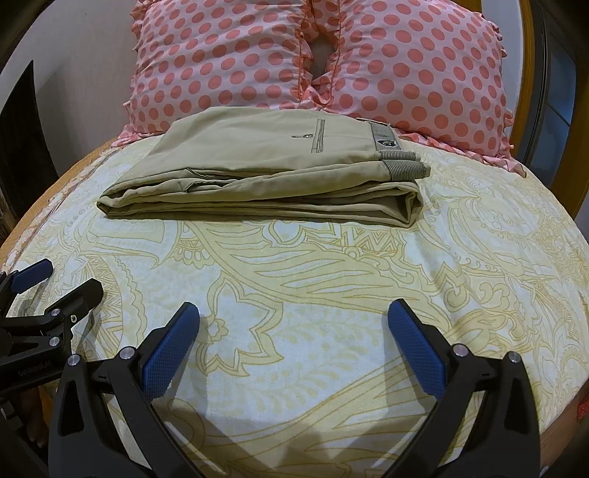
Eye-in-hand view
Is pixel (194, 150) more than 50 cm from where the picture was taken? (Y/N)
N
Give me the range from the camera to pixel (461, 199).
19.3 cm
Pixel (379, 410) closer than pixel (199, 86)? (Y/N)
Y
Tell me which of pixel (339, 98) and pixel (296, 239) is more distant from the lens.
Pixel (339, 98)
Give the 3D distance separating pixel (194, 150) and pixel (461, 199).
30.3 cm
